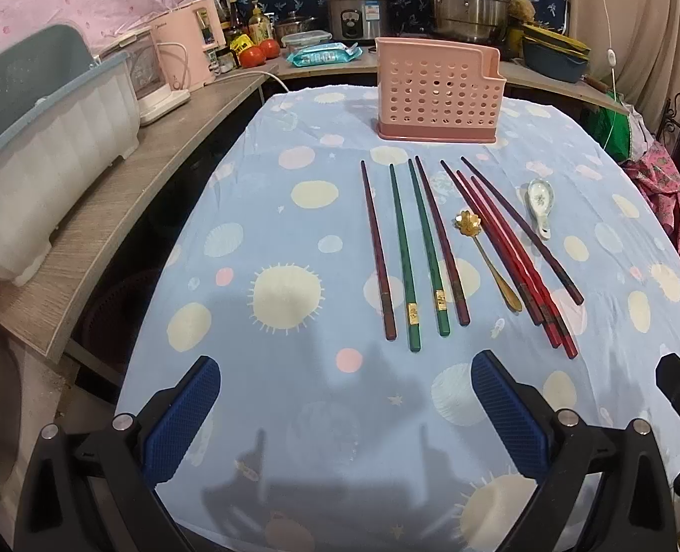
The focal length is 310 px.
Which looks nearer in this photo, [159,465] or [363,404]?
[159,465]

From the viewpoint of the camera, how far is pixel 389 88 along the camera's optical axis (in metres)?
0.351

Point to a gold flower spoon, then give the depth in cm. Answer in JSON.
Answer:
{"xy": [485, 256], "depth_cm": 26.8}

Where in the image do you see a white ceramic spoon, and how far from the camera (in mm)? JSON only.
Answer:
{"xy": [540, 203], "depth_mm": 303}

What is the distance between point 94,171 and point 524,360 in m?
0.576

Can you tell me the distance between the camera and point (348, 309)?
247mm

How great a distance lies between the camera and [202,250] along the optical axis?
0.303 metres

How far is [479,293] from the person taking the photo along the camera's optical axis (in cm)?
24.4

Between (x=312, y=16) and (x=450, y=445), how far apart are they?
1463 mm

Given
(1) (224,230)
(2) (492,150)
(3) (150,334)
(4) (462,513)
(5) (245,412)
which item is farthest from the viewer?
(2) (492,150)

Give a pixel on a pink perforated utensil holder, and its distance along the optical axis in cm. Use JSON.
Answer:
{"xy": [436, 89], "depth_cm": 34.0}

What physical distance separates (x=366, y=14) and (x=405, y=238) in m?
0.907

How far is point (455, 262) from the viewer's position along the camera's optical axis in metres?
0.266

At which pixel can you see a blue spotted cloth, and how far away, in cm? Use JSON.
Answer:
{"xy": [293, 241], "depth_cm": 29.8}

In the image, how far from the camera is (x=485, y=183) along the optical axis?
12.98 inches

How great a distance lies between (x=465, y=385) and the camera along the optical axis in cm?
19.9

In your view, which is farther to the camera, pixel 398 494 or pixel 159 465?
pixel 398 494

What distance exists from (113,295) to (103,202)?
0.263m

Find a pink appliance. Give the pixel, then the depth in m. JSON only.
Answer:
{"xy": [188, 49], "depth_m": 0.529}

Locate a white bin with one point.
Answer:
(38, 181)

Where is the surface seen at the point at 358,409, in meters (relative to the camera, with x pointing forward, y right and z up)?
(0.197, 0.013, -0.092)

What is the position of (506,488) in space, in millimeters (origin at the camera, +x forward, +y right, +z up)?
(146, 110, -144)

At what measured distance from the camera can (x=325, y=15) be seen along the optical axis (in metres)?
0.951
